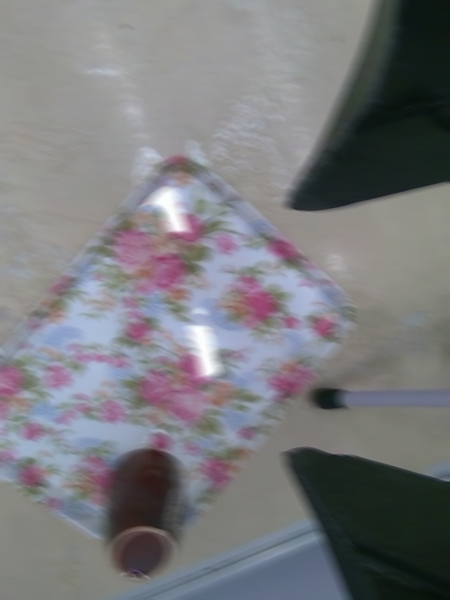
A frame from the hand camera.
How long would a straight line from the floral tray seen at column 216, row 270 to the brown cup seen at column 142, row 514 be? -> The brown cup seen at column 142, row 514 lies at a distance from the floral tray seen at column 216, row 270 of about 7.6 in.
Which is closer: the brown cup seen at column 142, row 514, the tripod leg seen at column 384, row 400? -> From the camera's viewpoint, the closer of the brown cup seen at column 142, row 514 and the tripod leg seen at column 384, row 400 is the brown cup.
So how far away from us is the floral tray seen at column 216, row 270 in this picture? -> The floral tray seen at column 216, row 270 sits 13.6 in from the camera.
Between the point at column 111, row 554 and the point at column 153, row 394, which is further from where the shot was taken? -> Looking at the point at column 153, row 394 and the point at column 111, row 554, the one further back is the point at column 153, row 394.
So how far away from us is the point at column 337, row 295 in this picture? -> As far as I can tell, the point at column 337, row 295 is 13.8 in from the camera.
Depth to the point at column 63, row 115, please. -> From the lens, the point at column 63, row 115 is about 12.5 in away.
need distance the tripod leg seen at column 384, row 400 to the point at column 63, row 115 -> Going straight from the tripod leg seen at column 384, row 400 to the point at column 63, row 115 covers 13.5 in.
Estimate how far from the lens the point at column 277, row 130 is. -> The point at column 277, row 130 is at a depth of 13.7 in.
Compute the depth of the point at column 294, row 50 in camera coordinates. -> The camera's distance to the point at column 294, row 50 comes out to 13.6 in.
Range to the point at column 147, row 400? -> Along the camera's viewing axis, the point at column 147, row 400 is 13.5 in out.
